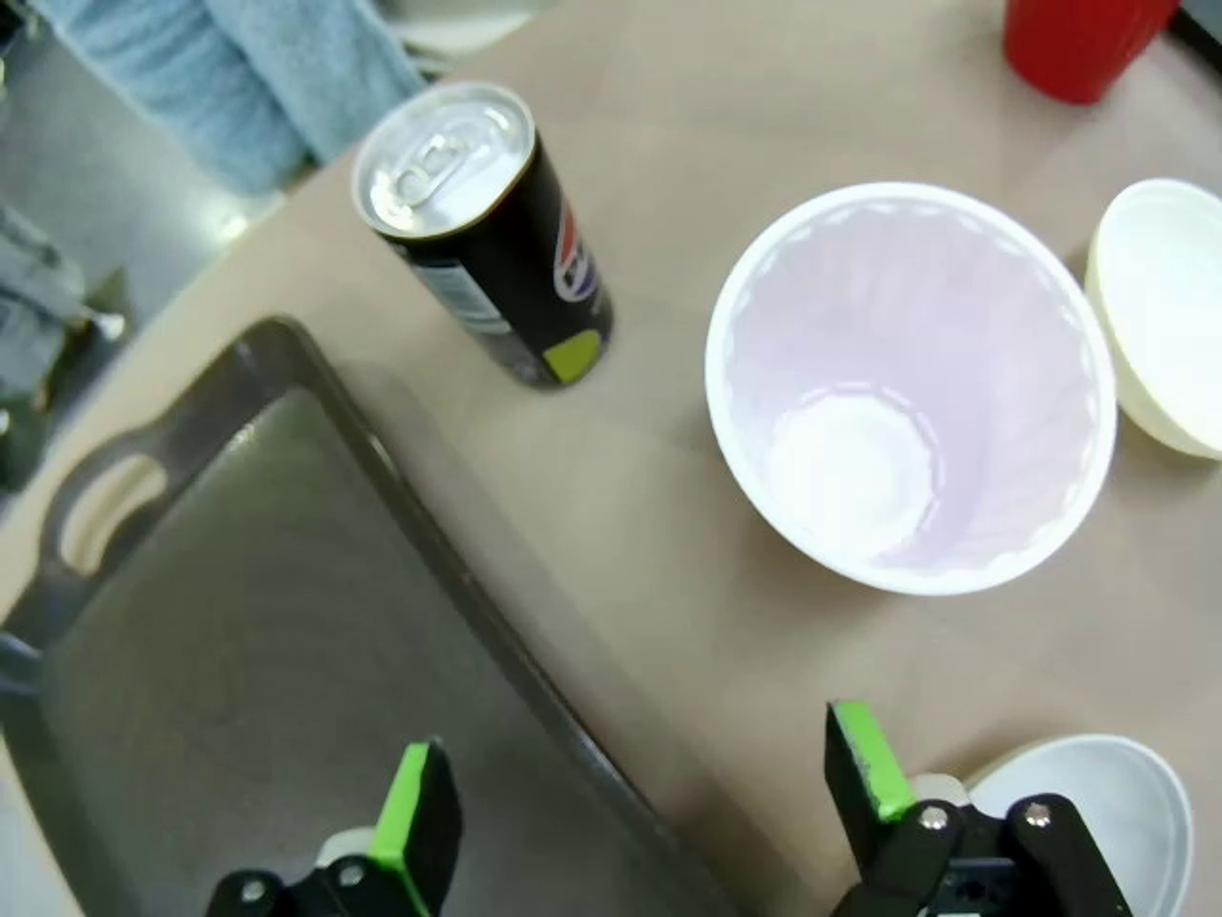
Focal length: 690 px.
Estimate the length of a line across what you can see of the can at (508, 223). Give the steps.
Physical size ≈ 4.6 cm
Endpoints: (432, 294), (556, 180)
Size in the image = sqrt((556 - 432)^2 + (294 - 180)^2) = 168 px
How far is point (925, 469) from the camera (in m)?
0.232
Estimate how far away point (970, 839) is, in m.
0.084
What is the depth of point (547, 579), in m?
0.247
